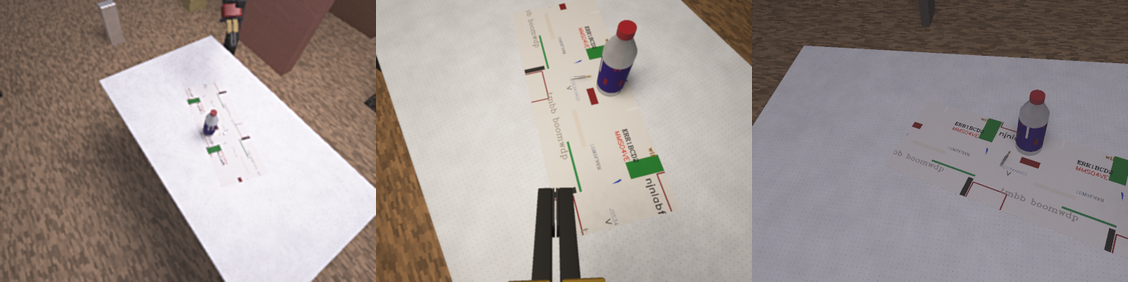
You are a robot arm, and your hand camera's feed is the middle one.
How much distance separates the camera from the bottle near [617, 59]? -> 37.0cm
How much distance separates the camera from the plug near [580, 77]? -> 48.9cm
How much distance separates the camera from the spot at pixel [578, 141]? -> 44.4cm
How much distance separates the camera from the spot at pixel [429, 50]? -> 53.3cm
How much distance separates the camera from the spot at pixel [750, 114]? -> 45.6cm
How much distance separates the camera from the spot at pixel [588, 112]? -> 46.5cm
